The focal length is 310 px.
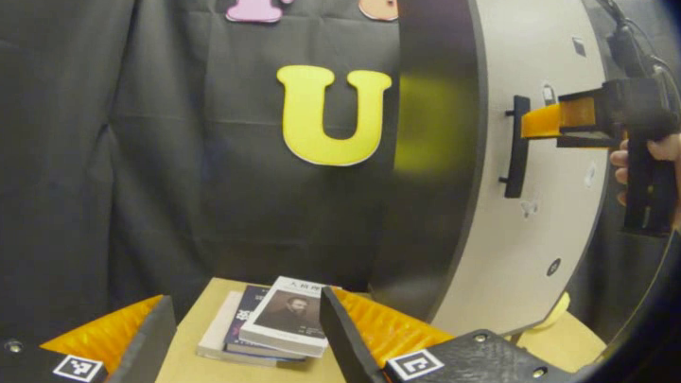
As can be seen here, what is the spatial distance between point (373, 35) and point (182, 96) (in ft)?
2.19

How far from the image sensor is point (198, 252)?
2.864ft

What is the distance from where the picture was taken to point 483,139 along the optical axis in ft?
1.27

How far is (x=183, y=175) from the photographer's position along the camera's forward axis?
2.687 ft

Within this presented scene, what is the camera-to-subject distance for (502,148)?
0.39 metres

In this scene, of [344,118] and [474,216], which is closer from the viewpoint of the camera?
[474,216]

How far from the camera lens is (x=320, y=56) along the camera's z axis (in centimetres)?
86.5

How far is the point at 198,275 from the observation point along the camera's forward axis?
88.9cm

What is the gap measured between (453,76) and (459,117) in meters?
0.08

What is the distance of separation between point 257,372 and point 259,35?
1048 mm

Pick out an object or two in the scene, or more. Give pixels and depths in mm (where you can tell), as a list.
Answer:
- black door handle [515, 147]
- cabinet [435, 128]: 519 mm

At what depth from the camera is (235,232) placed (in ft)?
2.92

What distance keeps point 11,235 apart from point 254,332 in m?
0.60

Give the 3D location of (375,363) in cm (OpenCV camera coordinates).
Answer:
(1.9, 7.1, 9.5)

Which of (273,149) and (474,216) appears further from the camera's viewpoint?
(273,149)

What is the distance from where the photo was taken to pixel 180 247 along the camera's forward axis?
2.798ft

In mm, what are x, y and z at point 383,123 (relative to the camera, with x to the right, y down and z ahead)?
(143, -234, 927)

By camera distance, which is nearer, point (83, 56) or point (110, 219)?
point (83, 56)
